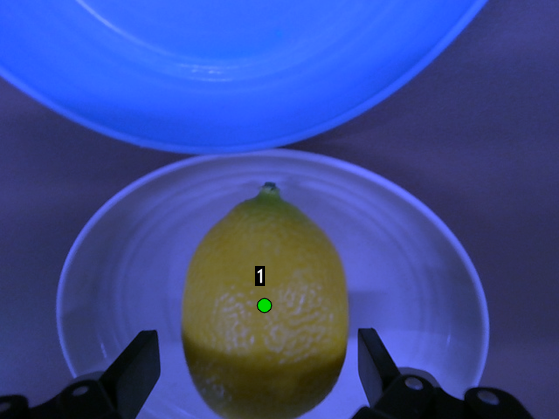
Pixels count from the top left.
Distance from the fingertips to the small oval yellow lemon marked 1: 6.1 cm.
